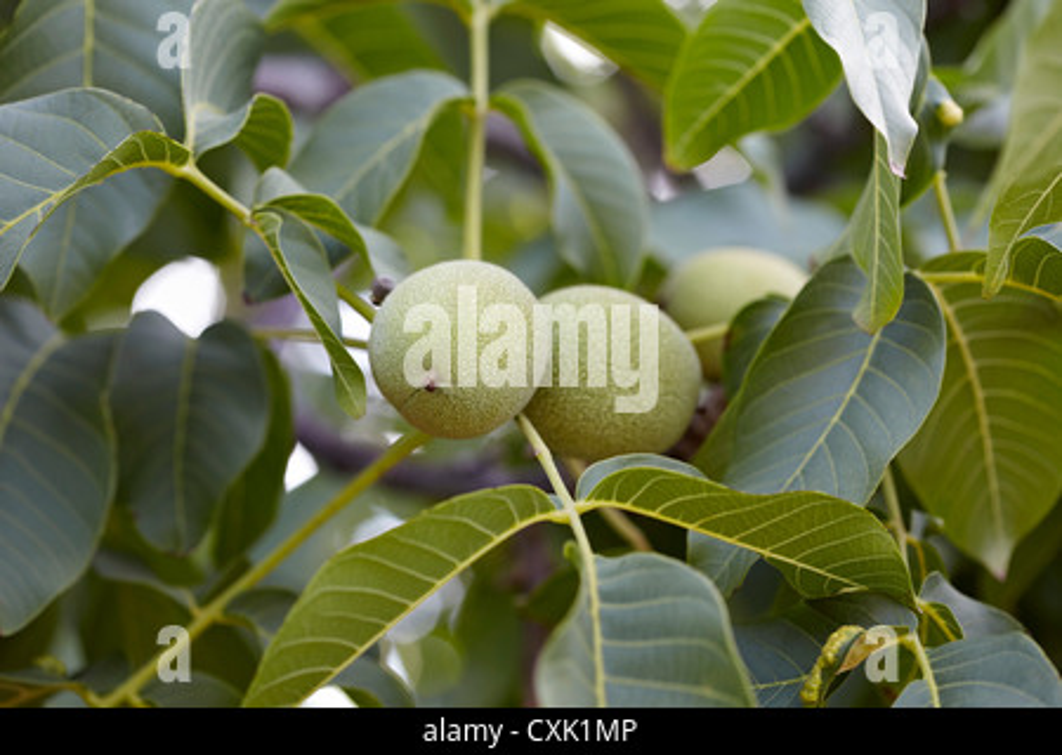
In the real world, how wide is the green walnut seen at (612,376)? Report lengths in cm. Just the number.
4.4
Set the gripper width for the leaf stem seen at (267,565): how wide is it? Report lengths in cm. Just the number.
0.4
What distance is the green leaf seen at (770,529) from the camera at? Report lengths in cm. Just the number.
40.9
